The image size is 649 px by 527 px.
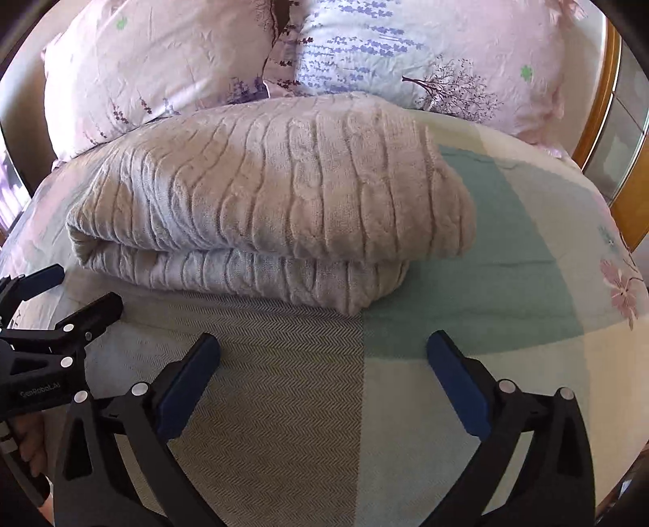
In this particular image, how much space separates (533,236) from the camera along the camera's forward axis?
0.518ft

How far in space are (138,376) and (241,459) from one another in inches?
2.86

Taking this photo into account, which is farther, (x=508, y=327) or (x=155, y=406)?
(x=508, y=327)

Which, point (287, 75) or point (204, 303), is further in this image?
point (287, 75)

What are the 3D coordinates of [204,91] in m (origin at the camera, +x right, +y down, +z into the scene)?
(-0.163, -0.235, 0.252)

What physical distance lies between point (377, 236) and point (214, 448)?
0.12 metres

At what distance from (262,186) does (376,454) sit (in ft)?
0.40

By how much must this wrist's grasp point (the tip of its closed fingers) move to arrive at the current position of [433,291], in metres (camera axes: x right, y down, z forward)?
(0.061, -0.021, 0.001)

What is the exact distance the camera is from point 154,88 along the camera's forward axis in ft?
0.74

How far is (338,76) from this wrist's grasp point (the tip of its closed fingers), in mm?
305

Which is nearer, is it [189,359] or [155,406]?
[155,406]

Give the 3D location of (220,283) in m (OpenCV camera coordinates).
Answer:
(-0.051, 0.010, 0.115)

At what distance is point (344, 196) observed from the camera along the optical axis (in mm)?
86

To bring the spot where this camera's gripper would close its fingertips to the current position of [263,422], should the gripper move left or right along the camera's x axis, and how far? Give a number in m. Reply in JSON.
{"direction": "left", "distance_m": 0.028}

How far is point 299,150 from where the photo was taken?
9.7 centimetres

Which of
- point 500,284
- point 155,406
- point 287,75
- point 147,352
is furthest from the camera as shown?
point 287,75

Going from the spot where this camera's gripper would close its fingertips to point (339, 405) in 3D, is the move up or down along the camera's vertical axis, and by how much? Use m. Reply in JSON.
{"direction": "down", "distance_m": 0.027}

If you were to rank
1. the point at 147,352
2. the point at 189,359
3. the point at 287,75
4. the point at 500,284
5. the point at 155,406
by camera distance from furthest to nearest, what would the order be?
the point at 287,75 > the point at 500,284 > the point at 147,352 > the point at 189,359 > the point at 155,406

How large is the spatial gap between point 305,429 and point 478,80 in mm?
384

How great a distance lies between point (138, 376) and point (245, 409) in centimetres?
6.8

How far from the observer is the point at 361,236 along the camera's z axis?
0.09 metres

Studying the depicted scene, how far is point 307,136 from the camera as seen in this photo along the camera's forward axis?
0.10 meters

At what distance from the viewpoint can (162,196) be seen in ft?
0.30

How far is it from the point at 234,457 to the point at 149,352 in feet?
0.24

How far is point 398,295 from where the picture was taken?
0.13 m

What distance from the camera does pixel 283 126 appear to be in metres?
0.11

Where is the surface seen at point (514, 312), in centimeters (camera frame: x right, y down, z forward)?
(11.9, 3.0, 11.9)
